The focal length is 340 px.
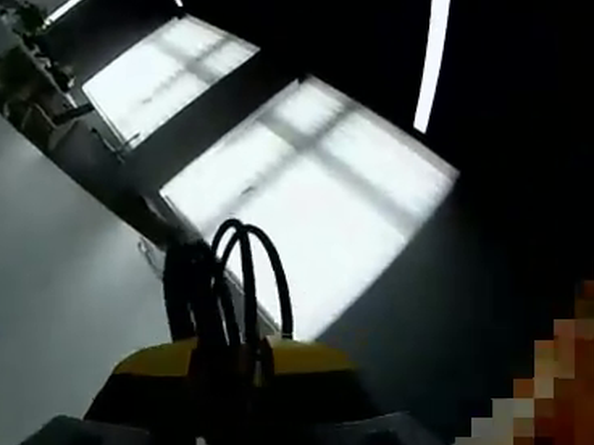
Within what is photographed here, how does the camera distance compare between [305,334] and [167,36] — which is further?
[167,36]

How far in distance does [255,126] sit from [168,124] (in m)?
0.87

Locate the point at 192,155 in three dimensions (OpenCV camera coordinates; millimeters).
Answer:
(-907, -587, 2853)

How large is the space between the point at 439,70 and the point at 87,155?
1948mm

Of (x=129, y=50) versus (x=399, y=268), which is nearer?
(x=399, y=268)

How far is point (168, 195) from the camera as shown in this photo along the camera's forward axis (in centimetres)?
273.2

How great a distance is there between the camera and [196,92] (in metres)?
3.26

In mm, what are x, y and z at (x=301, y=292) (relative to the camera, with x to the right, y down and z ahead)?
(36, 475, 2292)

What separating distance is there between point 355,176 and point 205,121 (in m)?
1.48

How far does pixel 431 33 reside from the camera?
1585 millimetres

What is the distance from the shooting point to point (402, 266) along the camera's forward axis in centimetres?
224.8

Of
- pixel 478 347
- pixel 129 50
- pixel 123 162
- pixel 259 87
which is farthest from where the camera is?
pixel 129 50

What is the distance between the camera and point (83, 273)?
61.2 cm

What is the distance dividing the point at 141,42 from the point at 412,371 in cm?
477.7

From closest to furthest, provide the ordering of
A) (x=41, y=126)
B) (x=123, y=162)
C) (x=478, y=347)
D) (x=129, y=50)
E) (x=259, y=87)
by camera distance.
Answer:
(x=478, y=347) < (x=41, y=126) < (x=123, y=162) < (x=259, y=87) < (x=129, y=50)

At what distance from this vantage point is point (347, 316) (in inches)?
84.45

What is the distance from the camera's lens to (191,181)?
277.5 cm

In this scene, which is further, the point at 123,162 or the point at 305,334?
the point at 123,162

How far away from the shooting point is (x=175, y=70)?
11.360ft

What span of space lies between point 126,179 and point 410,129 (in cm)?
228.4

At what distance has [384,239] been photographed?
2399 mm

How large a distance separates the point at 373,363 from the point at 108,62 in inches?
181.13

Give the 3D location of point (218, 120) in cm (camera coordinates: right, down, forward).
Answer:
(-71.1, -94.9, 299.8)
